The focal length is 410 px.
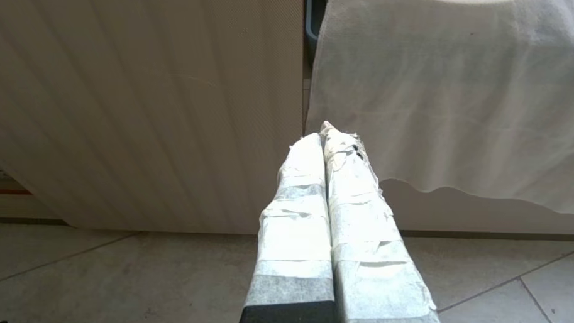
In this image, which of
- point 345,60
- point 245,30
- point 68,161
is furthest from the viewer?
point 68,161

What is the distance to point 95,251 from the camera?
0.741 m

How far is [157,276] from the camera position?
27.96 inches

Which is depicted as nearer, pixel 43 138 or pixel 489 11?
pixel 489 11

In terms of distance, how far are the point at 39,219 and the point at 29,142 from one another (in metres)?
0.359

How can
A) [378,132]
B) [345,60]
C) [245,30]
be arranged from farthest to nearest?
[378,132] → [345,60] → [245,30]

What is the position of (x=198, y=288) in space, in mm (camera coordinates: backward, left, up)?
(-695, 152, -219)

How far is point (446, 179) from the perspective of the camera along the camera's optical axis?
0.506 meters

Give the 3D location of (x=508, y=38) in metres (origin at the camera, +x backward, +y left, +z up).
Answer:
(-0.349, -0.193, 0.107)

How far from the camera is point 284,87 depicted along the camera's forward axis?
1.267 ft

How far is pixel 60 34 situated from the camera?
0.344 m

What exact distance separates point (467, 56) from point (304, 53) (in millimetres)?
148

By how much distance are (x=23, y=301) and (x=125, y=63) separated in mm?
559

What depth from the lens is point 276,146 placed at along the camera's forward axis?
472 millimetres

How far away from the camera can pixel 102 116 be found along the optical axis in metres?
0.439

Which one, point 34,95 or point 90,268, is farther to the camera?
point 90,268

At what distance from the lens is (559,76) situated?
37.2 centimetres

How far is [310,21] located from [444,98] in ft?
0.507

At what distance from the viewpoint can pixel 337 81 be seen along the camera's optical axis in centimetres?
39.6

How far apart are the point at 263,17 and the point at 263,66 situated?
0.052 m

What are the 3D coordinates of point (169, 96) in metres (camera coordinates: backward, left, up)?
(-0.405, 0.117, 0.065)

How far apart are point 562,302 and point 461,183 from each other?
351 mm

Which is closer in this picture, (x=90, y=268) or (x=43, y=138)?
(x=43, y=138)
